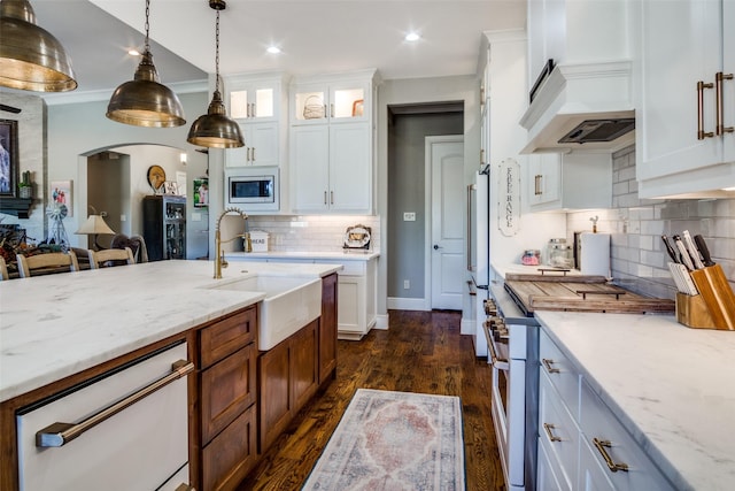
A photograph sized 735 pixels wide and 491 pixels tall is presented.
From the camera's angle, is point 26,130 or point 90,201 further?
point 90,201

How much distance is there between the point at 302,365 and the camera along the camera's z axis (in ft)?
7.77

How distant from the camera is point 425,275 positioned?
5.50 metres

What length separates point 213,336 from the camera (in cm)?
149

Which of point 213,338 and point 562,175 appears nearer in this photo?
point 213,338

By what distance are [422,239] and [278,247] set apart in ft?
6.45

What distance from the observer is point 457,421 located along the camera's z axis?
2.40 metres

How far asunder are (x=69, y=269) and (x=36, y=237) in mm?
4300

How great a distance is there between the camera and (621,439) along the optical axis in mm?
746

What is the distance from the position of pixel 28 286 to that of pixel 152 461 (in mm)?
1327

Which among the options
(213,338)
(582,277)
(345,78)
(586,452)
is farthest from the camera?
(345,78)

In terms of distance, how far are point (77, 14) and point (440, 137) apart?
13.2 ft

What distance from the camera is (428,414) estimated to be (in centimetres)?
248

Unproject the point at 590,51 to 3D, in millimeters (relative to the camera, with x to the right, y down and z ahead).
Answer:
(773, -672, 1382)

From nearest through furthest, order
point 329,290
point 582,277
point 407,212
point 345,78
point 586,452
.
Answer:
1. point 586,452
2. point 582,277
3. point 329,290
4. point 345,78
5. point 407,212

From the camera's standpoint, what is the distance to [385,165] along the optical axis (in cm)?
456

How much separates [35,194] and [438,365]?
20.2 feet

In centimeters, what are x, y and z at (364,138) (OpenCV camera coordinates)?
(-3, -115, 429)

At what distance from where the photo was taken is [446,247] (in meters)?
5.43

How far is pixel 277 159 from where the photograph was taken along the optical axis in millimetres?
4414

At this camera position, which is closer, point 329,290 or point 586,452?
point 586,452

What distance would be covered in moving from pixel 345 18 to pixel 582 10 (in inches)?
88.4

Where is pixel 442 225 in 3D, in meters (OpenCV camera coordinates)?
(1.02, -0.27, 5.43)
